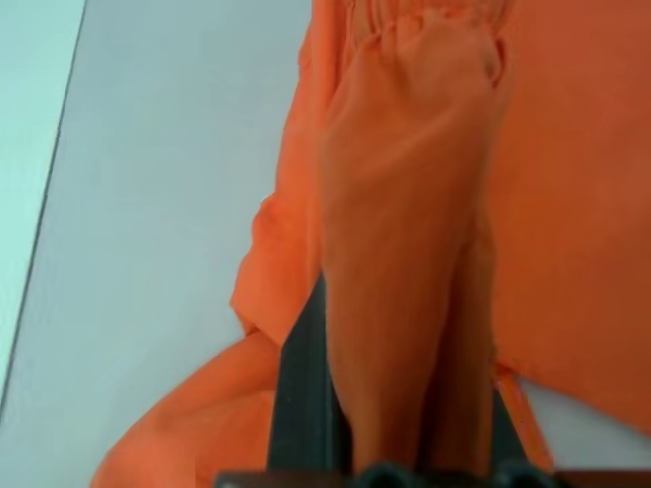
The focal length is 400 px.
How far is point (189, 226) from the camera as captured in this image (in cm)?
23.2

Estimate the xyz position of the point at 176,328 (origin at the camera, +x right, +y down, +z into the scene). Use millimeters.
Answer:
(-80, 46, 211)

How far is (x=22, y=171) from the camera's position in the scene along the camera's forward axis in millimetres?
285

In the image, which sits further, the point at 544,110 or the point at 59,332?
the point at 59,332

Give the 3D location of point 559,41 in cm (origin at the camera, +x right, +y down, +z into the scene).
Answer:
(10.2, -8.8, 17.7)

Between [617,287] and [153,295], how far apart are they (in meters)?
0.219

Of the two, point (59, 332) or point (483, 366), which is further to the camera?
point (59, 332)

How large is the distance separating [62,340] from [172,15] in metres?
0.240

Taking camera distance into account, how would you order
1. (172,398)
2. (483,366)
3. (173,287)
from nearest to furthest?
(483,366)
(172,398)
(173,287)

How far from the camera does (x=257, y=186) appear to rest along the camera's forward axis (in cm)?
22.9

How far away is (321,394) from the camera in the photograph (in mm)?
64

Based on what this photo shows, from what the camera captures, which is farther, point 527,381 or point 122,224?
point 122,224

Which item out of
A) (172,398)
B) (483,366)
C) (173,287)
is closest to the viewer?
(483,366)

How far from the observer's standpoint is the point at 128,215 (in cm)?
24.7

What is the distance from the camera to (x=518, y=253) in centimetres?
16.4

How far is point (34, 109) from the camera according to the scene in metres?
0.307

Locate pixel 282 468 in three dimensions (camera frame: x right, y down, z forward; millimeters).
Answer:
(-7, 34, 60)

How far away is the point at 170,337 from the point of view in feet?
0.689

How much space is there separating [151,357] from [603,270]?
0.212 meters

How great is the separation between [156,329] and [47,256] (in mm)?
101

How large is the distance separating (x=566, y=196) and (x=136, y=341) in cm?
21.9

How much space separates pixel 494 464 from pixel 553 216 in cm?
13.0

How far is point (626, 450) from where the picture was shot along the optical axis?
0.146 metres
